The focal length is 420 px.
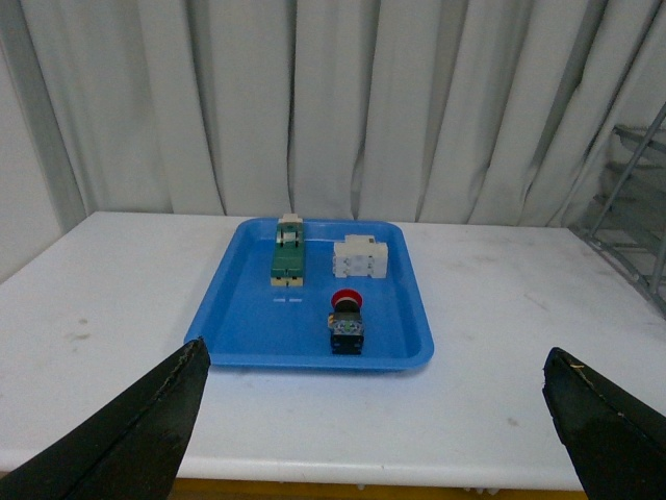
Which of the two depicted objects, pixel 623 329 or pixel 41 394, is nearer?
pixel 41 394

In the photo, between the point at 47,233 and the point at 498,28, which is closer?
the point at 498,28

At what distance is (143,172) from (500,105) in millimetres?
596

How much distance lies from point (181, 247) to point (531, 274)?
0.540 m

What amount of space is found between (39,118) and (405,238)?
607 mm

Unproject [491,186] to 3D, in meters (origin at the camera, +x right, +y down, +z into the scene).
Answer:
(0.269, -0.117, 0.702)

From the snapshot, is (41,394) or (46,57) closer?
(41,394)

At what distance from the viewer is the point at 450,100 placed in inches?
24.40

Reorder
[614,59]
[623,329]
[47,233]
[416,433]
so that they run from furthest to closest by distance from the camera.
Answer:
[47,233], [614,59], [623,329], [416,433]

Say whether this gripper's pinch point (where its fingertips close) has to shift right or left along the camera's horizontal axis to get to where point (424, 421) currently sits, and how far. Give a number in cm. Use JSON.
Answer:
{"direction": "right", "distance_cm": 7.8}

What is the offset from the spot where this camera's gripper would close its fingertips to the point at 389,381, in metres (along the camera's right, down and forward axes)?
(0.051, 0.110, 0.334)

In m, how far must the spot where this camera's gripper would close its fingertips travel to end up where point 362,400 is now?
0.335

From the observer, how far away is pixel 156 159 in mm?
695

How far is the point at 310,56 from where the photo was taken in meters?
0.598

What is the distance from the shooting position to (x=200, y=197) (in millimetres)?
732

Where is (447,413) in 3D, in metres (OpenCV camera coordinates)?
(0.112, 0.152, 0.403)

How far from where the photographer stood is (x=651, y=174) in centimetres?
58.6

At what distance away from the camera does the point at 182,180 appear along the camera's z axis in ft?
2.344

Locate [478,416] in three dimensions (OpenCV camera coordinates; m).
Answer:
(0.141, 0.155, 0.400)

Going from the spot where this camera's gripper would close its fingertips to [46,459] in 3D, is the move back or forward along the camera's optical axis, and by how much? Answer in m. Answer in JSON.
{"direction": "back", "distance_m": 0.039}

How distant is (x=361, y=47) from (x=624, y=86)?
38.8 cm

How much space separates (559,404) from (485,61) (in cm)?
61.8

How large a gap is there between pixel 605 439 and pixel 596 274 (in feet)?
2.128

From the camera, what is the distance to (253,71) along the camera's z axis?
609 millimetres

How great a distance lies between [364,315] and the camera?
52.6 centimetres

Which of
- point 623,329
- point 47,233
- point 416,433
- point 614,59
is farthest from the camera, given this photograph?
point 47,233

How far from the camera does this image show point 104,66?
611 millimetres
